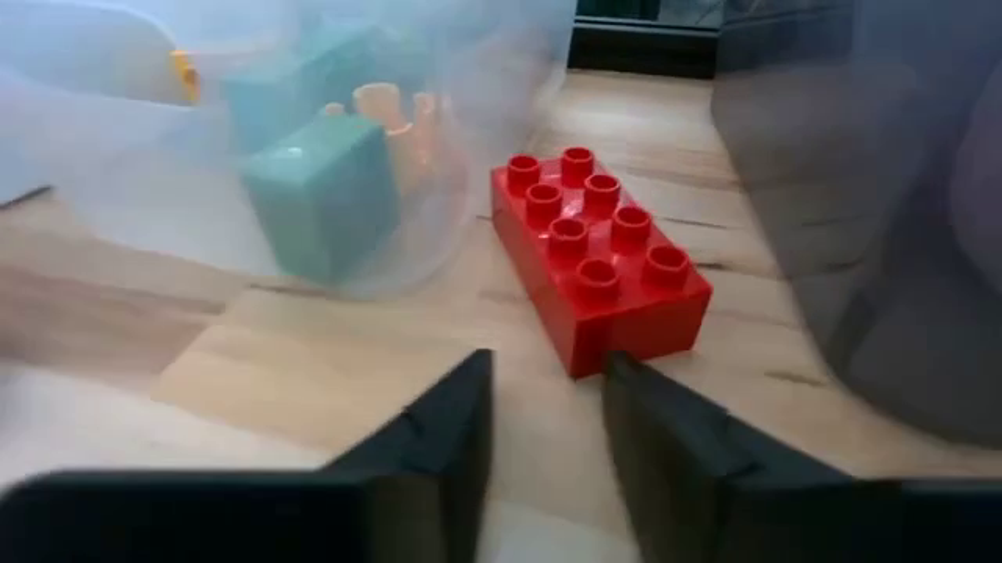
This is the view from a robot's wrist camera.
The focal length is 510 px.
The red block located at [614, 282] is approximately 3.1cm in width.
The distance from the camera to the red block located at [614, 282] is 9.4cm.
